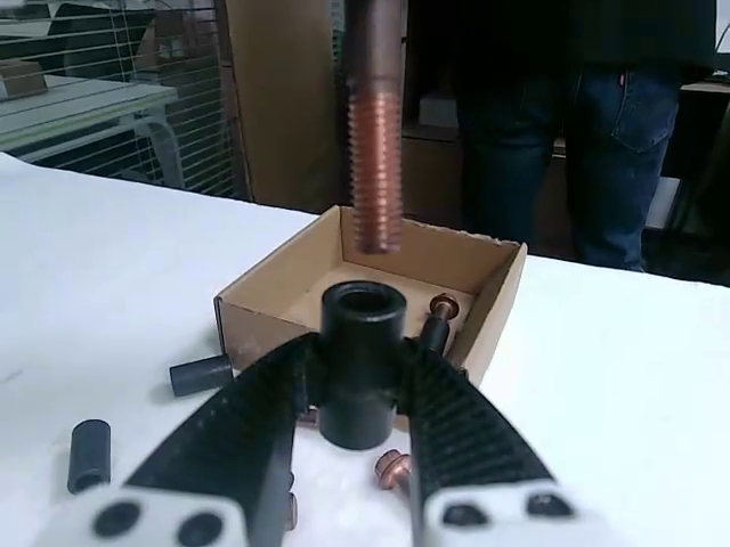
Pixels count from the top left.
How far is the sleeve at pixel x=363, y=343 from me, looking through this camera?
About 4.7 inches.
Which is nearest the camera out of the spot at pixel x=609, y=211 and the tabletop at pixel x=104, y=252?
The tabletop at pixel x=104, y=252.
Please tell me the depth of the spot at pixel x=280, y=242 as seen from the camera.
About 18.7 inches.
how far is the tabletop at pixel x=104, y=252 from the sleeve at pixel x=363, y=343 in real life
About 16.0 inches.
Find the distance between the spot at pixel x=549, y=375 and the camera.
About 12.9 inches.
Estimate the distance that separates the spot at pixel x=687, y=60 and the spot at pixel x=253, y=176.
About 31.8 inches.
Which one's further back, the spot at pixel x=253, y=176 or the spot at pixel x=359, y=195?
The spot at pixel x=253, y=176.
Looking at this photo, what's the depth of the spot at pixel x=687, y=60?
About 27.1 inches.
